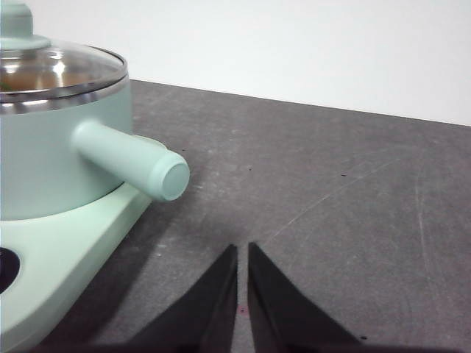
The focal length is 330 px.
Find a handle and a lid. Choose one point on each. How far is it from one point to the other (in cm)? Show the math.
Handle: pixel (140, 161), depth ≈ 20.0 cm
Lid: pixel (41, 68), depth ≈ 25.5 cm
Difference across the image ≈ 11.8 cm
Depth difference = 25.5 − 20.0 = 5.5 cm
Total distance = √(difference across the image² + depth difference²) = √(11.8² + 5.5²) = 13.0 cm
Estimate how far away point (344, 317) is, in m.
0.259
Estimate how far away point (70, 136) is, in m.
0.226
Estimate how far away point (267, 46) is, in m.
0.671
